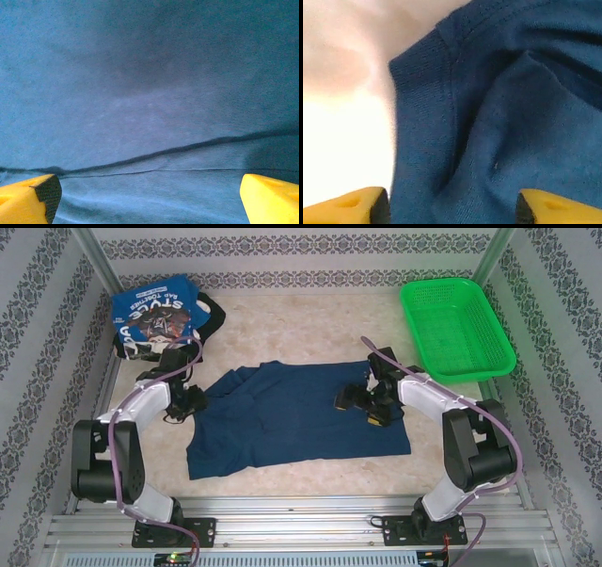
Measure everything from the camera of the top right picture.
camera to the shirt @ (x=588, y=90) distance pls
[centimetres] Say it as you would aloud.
thirteen centimetres
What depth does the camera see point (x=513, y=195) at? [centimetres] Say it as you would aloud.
thirteen centimetres
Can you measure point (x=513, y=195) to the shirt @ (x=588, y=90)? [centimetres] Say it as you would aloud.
five centimetres
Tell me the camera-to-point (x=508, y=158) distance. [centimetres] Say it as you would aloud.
twelve centimetres
